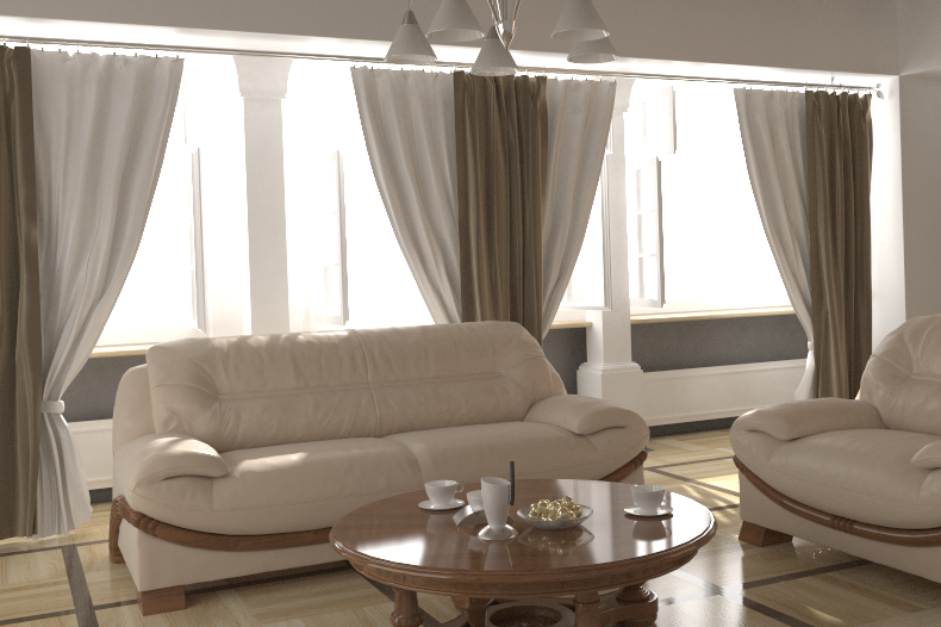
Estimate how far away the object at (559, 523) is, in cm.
312.0
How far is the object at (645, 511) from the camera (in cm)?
323.4
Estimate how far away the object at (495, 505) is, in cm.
302.8
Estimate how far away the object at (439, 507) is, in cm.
340.7
